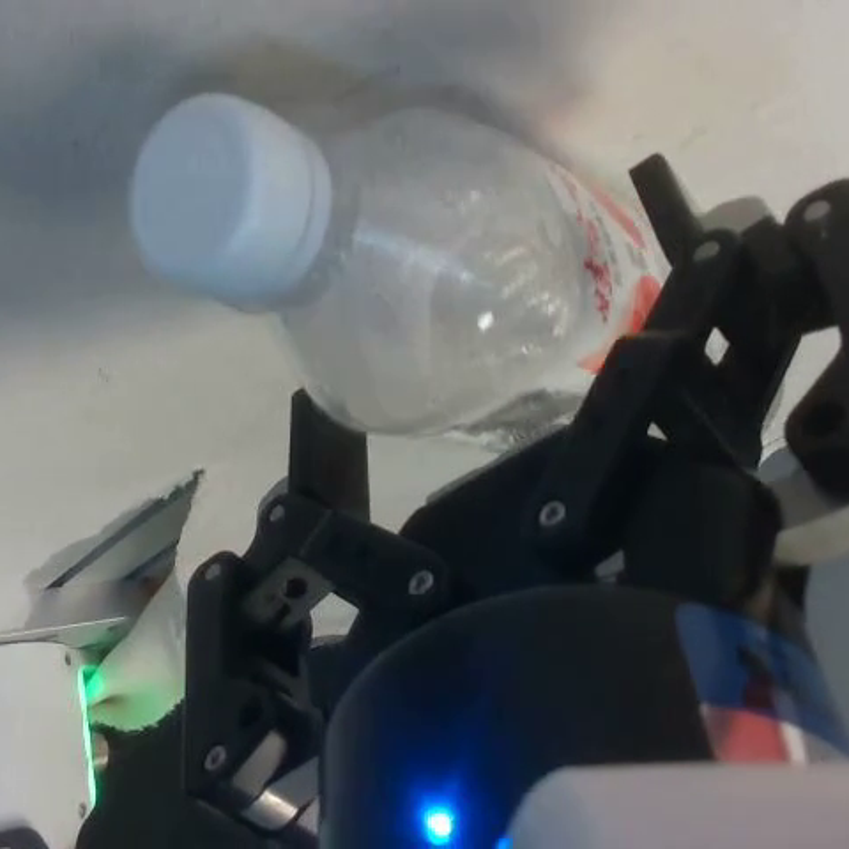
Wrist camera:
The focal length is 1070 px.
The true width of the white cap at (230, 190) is 3 cm.
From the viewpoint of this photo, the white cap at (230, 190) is 17 cm away.
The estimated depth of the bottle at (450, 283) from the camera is 20 cm.
